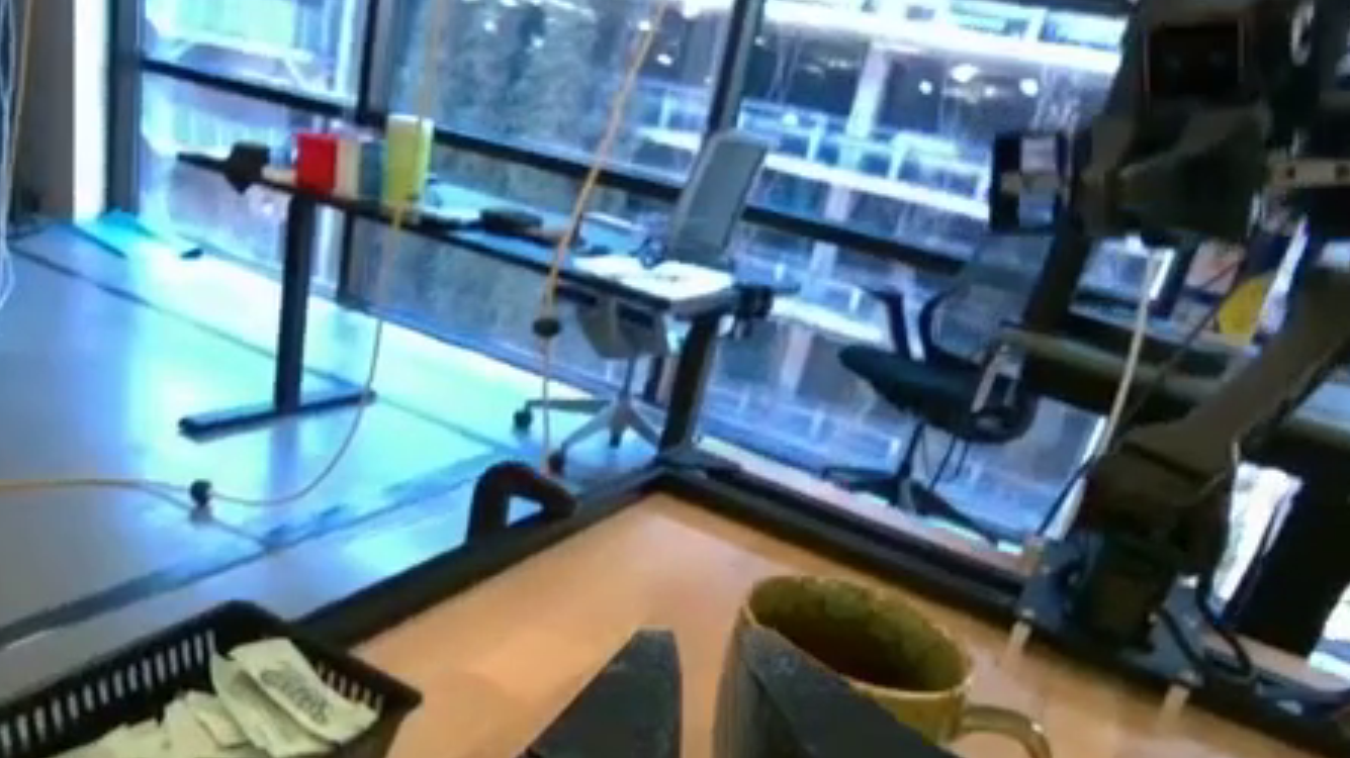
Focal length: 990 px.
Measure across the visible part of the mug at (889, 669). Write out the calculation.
Actual size ≈ 13.3 cm
Endpoints: (740, 609), (1038, 729)
Size in the image = √((1038 - 740)² + (729 - 609)²) = 321 px
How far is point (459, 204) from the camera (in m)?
2.514
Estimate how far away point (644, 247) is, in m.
2.641
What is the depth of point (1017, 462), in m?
3.207
